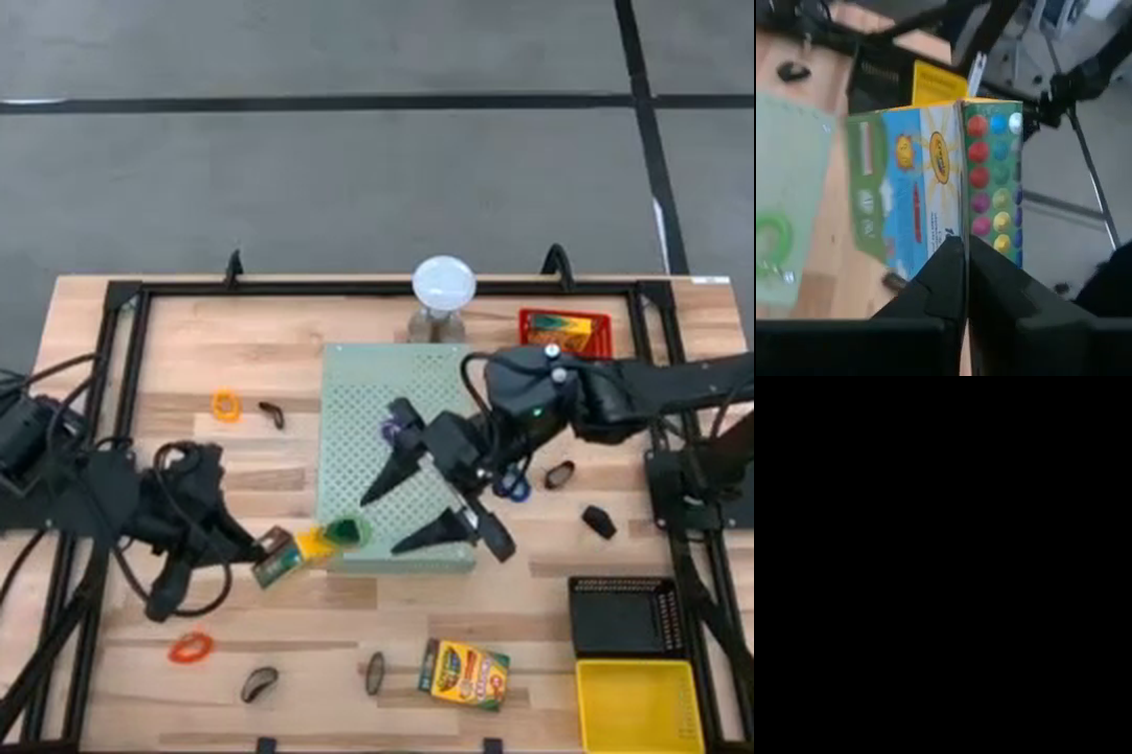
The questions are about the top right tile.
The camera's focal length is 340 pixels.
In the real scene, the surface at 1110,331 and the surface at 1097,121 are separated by 3179 millimetres, point to point.
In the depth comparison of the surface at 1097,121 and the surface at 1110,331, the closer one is the surface at 1110,331.
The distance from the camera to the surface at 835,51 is 655 millimetres.
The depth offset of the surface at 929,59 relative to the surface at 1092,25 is -3283 millimetres.
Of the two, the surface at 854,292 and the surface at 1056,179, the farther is the surface at 1056,179.
